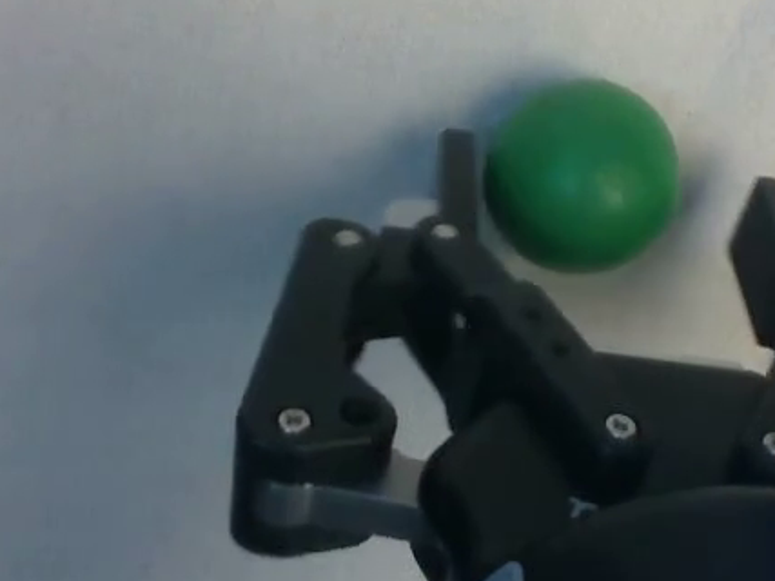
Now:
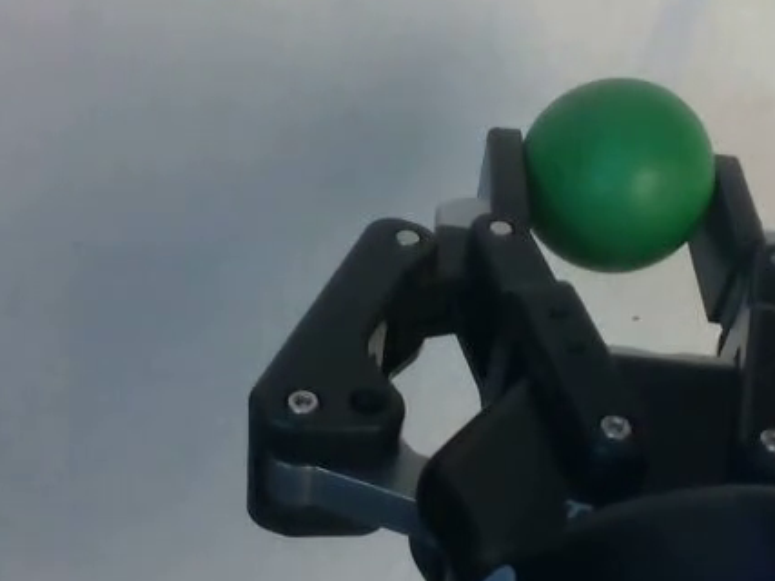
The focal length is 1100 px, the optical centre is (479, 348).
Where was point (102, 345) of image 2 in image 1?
out of view
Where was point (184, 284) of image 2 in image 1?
[100, 343]
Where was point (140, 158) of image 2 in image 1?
[37, 183]
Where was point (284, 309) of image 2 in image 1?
[233, 374]
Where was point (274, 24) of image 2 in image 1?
[223, 5]
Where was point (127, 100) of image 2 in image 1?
[18, 106]
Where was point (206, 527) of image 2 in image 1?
out of view
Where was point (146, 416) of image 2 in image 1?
[52, 503]
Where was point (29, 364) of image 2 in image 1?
out of view
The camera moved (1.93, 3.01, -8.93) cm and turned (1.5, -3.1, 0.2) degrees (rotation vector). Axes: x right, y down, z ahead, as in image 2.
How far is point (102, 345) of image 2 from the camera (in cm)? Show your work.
Same point in image 1: out of view, so can't triangulate
Depth: about 41.1 cm
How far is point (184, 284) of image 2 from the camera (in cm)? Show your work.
Same point in image 1: (100, 343)
Lens distortion: small
Without the rotation = (100, 343) rotated by (-1.5, 3.1, -0.2) degrees = (165, 373)
Parallax in y = 373 - 284 = 89 px
Pixels from centre = 373 - 348 = 25 px
Depth = (focal length * move down - pixels from centre * move ahead) / parallax = (1100 * 3.01 - 25 * (-8.93)) / 89 = (3311 - (-223.25)) / 89 = 3534.25 / 89 = 39.7 cm
